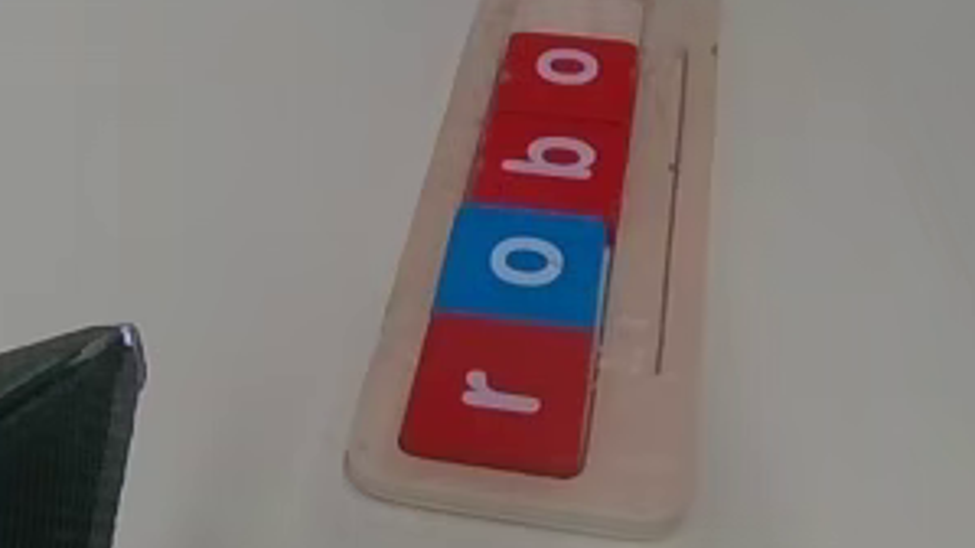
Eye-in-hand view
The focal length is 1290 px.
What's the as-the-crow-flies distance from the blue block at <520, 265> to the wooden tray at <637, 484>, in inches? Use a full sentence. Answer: In the real scene, the blue block at <520, 265> and the wooden tray at <637, 484> are separated by 1.8 inches, point to point.
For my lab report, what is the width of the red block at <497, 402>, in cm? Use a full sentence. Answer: The red block at <497, 402> measures 2.8 centimetres across.
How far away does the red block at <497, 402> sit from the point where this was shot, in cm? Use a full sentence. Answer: Relative to the camera, the red block at <497, 402> sits at a depth of 20.4 centimetres.
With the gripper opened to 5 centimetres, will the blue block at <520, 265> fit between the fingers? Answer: Yes
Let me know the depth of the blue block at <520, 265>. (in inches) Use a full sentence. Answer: The blue block at <520, 265> sits 8.8 inches from the camera.
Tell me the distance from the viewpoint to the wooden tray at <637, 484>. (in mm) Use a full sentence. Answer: The range from the camera to the wooden tray at <637, 484> is 197 millimetres.
